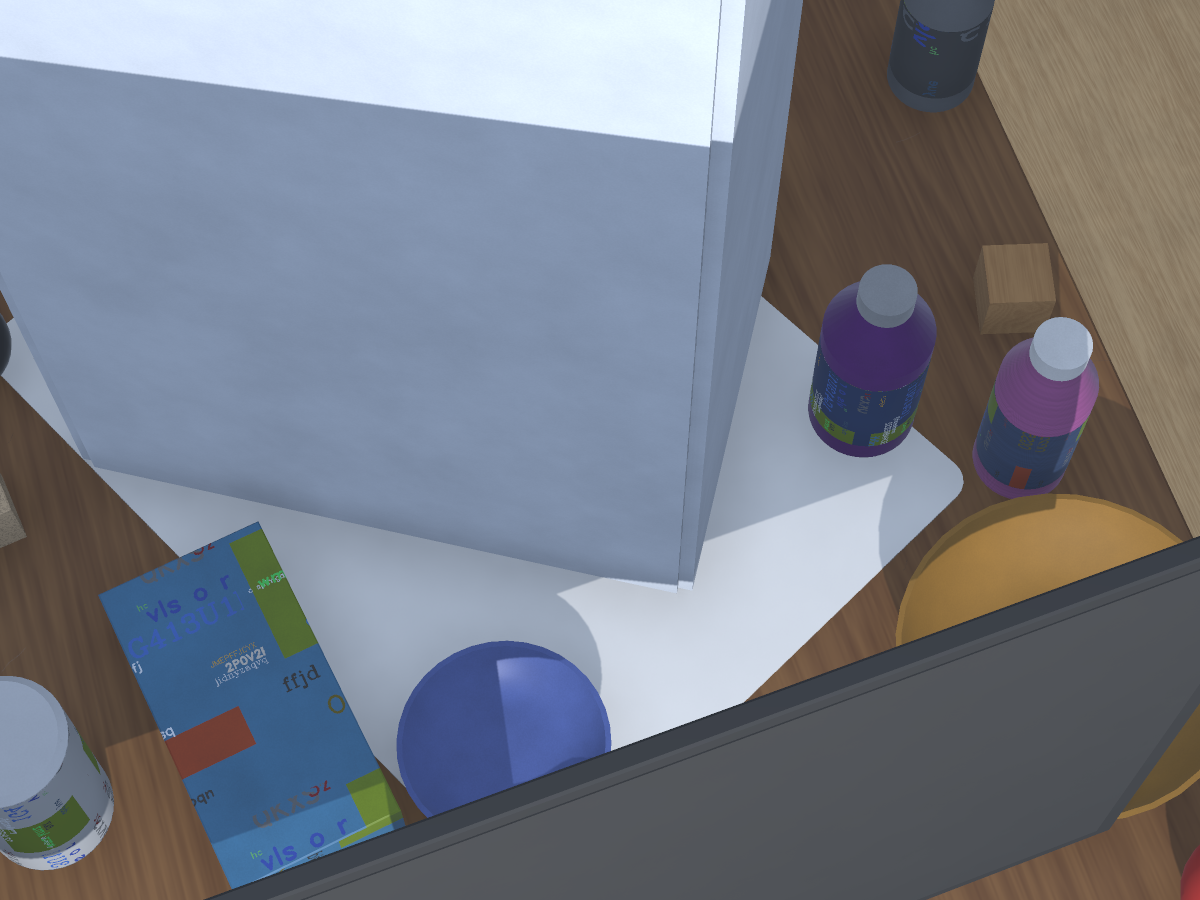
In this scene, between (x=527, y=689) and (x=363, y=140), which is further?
(x=527, y=689)

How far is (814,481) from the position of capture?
4.246 ft

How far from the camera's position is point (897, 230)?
1364 millimetres

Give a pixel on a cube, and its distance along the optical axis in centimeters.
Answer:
(1013,288), 130.5 centimeters

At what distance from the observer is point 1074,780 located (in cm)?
95.4

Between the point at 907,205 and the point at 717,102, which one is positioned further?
the point at 907,205

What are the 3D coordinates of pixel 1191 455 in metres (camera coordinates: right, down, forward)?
(0.542, 0.005, 2.130)

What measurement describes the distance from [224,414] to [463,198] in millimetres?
302

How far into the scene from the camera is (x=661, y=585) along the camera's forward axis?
1261 millimetres

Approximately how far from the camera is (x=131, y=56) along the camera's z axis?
895 millimetres

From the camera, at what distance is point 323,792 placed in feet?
3.865

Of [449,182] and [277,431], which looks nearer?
[449,182]

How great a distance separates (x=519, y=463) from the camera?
45.59 inches

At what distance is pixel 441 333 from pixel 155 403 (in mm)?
219

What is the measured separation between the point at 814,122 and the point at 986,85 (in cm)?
95.4

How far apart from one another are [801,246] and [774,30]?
1.331ft

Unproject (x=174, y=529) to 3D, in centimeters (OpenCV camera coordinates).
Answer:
(-23.5, 4.4, 128.3)

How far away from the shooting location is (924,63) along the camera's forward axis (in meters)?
1.356
